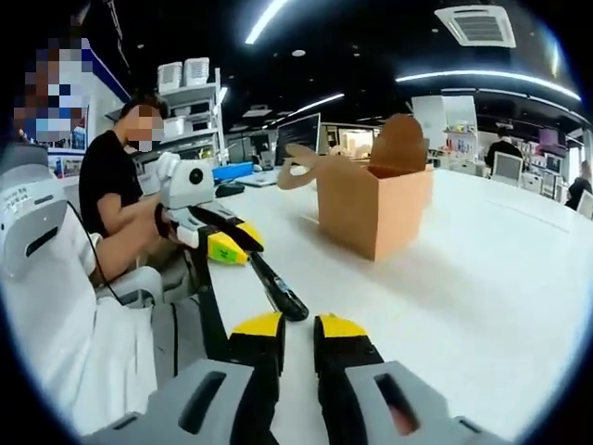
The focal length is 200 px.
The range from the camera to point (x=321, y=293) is 6.1 inches.
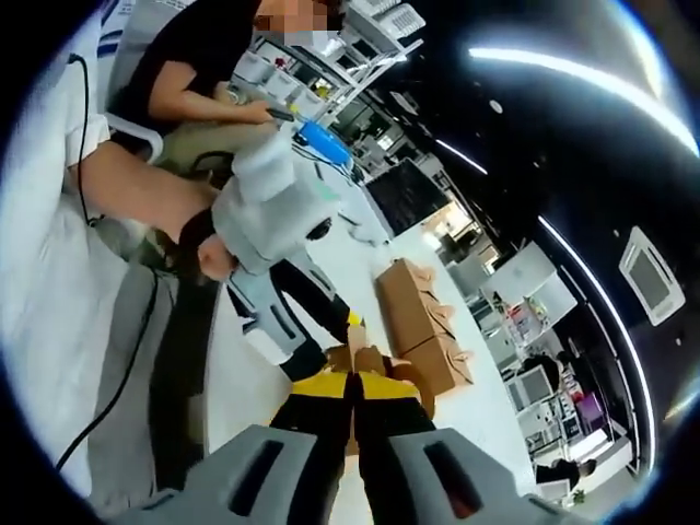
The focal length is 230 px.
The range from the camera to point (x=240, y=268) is 5.4 inches.
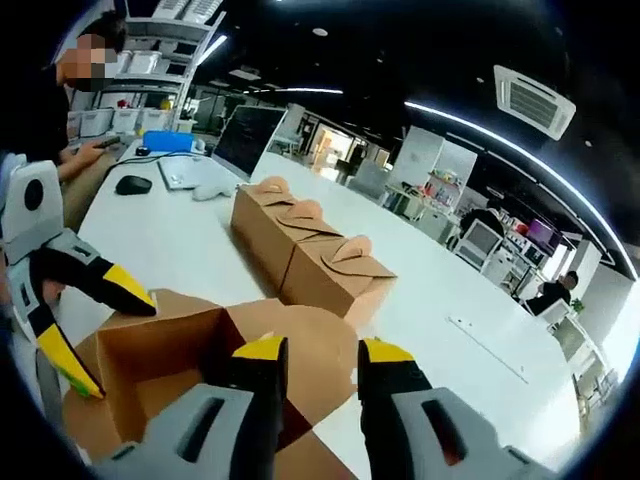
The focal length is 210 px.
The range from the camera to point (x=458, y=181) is 124.3 inches.
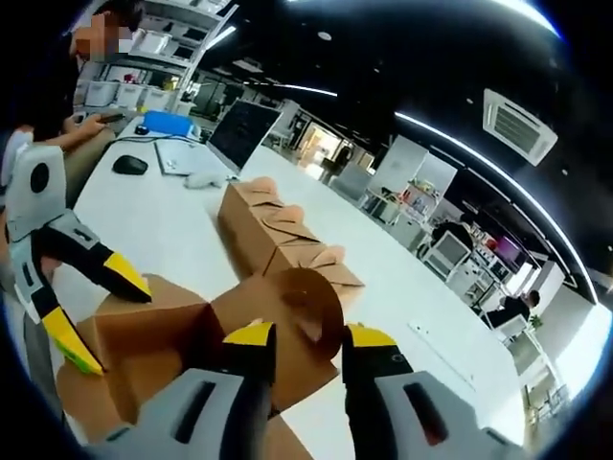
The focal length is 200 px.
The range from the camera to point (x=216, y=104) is 170.3 inches.
